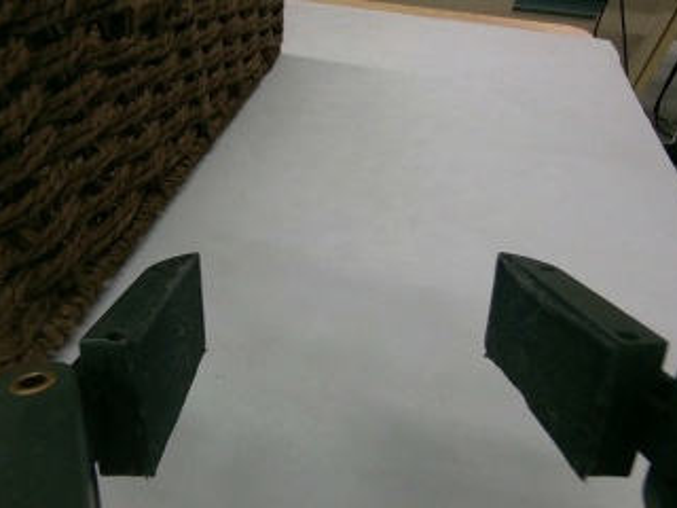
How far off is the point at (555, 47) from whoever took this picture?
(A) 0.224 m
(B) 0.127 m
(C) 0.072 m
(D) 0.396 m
D
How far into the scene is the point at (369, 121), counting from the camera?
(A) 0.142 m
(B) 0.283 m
B
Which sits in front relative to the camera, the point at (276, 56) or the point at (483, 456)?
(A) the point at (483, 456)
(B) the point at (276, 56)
A
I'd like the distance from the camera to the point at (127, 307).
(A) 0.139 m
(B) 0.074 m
B
